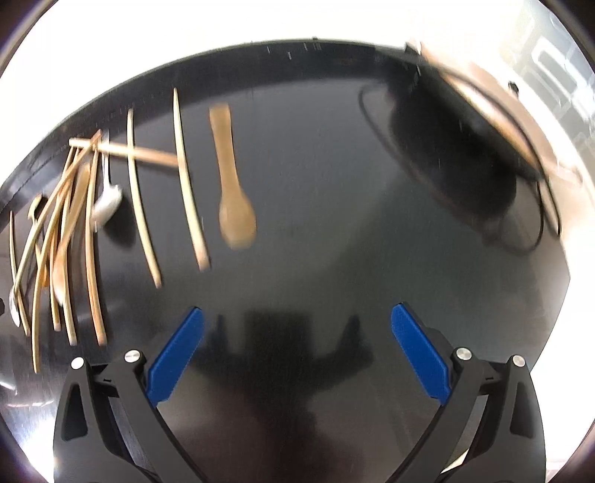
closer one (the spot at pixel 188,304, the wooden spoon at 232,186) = spot at pixel 188,304
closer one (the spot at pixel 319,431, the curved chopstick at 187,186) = spot at pixel 319,431
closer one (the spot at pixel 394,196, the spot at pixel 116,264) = spot at pixel 116,264
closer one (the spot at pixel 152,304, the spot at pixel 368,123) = spot at pixel 152,304
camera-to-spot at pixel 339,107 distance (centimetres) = 24
